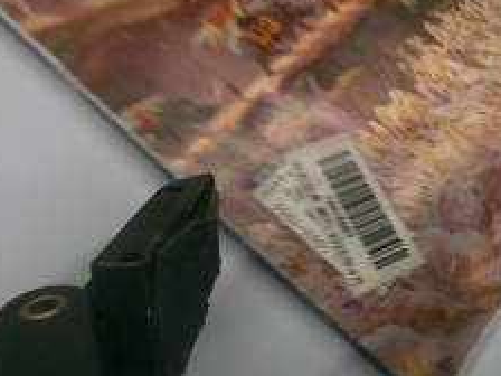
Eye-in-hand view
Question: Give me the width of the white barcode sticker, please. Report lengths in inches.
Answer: About 1.0 inches.

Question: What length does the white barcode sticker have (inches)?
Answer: About 1.7 inches, I think.

